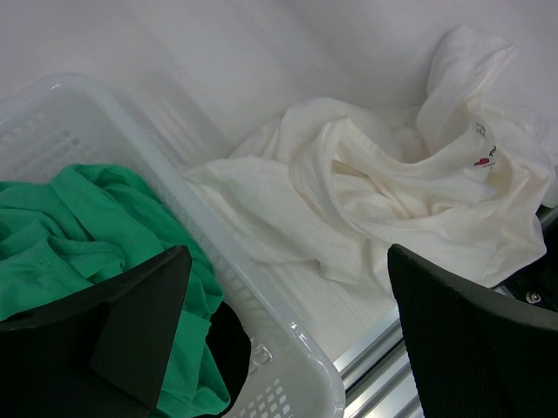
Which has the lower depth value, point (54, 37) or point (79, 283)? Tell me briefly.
point (79, 283)
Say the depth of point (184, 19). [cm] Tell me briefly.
38.5 centimetres, roughly.
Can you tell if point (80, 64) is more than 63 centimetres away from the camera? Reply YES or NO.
NO
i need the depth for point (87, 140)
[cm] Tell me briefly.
That's 31.2 centimetres.
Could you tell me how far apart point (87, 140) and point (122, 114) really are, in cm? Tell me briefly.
Somewhere around 7.8 centimetres.
